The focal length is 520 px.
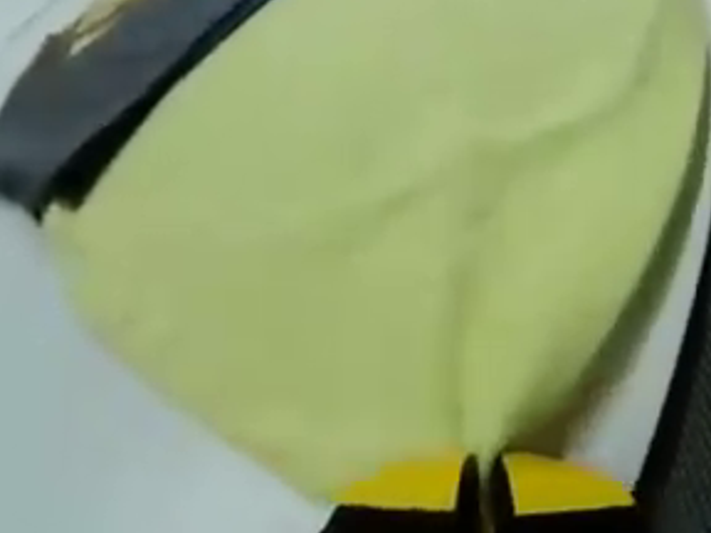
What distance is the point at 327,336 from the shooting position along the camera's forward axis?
0.501 ft

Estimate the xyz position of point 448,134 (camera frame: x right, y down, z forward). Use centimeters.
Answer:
(3.2, -4.7, 18.0)

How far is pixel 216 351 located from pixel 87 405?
65 mm

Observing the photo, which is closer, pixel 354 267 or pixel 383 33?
pixel 354 267

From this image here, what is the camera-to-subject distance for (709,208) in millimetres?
157

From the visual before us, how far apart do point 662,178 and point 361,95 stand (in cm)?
12.2

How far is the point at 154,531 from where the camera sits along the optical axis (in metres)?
0.145

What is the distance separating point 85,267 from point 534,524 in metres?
0.195

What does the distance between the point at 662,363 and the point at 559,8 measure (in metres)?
0.169

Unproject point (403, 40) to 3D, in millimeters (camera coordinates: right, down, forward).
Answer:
(18, -102, 222)

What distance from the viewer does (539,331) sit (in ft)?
0.435

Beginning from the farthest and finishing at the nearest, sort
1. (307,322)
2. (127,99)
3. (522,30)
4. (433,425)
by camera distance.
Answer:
1. (127,99)
2. (522,30)
3. (307,322)
4. (433,425)

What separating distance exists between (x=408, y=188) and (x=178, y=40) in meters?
0.194

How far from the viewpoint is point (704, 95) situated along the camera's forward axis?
0.566ft

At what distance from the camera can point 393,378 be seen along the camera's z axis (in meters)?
0.139

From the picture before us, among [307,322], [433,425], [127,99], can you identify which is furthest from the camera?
[127,99]

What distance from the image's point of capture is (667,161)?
15.2cm

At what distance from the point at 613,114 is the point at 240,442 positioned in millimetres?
165

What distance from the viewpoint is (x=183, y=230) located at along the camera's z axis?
0.192 metres

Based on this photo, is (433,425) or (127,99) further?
(127,99)

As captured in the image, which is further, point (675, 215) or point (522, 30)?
point (522, 30)

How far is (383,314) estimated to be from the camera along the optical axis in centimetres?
15.1

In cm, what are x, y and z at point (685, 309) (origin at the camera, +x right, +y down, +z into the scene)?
(10.2, 1.5, 14.0)
